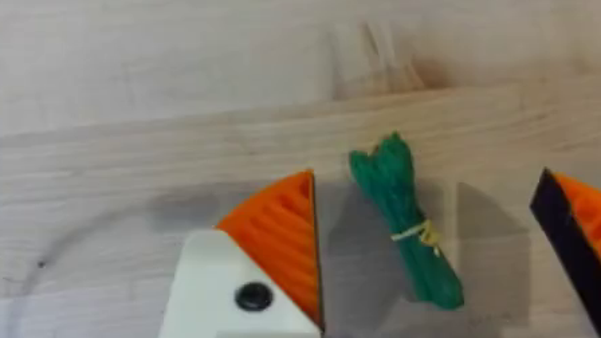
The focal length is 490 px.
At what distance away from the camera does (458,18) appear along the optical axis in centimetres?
19.8

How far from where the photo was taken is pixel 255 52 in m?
0.190

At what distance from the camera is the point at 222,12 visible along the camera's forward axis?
19.0cm

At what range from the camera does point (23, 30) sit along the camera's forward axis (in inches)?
7.24

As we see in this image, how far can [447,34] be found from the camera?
0.197 metres
